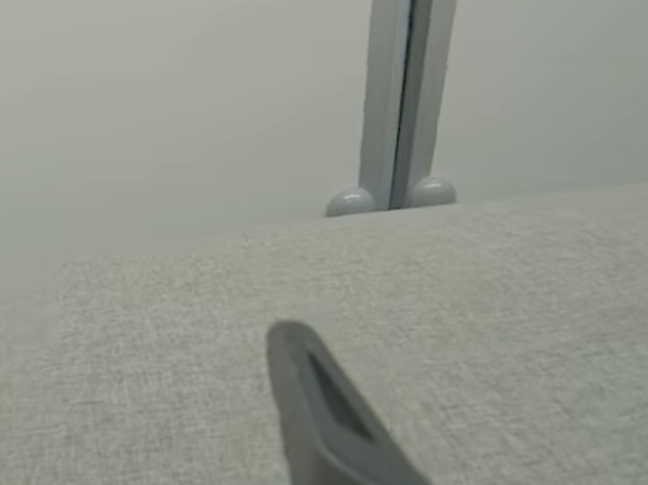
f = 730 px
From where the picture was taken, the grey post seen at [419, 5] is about 58.7 centimetres away.
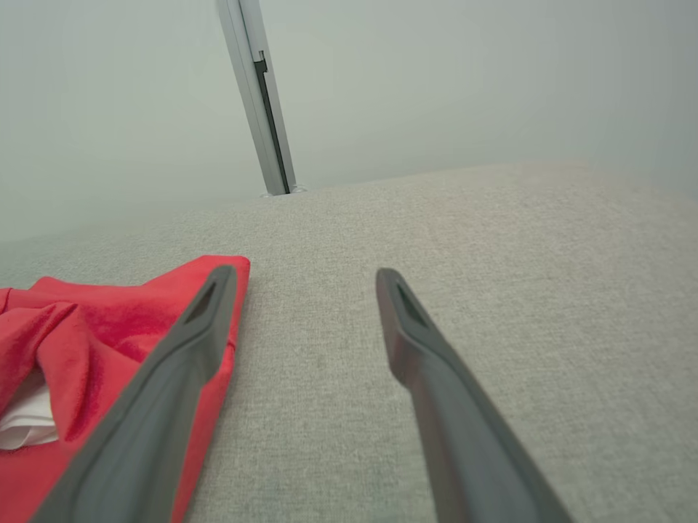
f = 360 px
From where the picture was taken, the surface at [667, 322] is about 21.3 centimetres away.
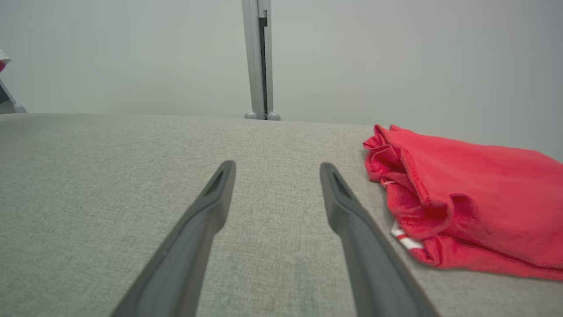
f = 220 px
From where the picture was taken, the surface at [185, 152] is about 26.3 centimetres away.
